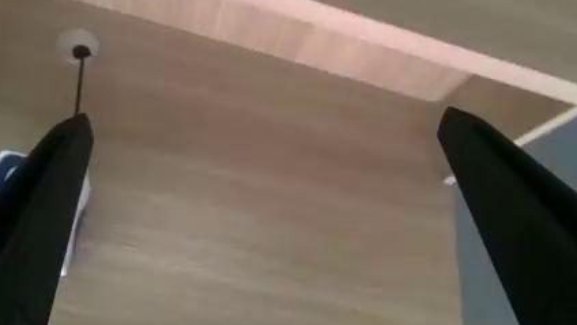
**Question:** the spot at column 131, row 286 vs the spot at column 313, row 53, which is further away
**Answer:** Farther: the spot at column 313, row 53

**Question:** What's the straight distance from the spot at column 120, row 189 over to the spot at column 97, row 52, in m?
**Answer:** Looks like 0.204 m.

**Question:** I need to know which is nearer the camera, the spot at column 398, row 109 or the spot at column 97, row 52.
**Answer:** The spot at column 97, row 52 is nearer the lens.

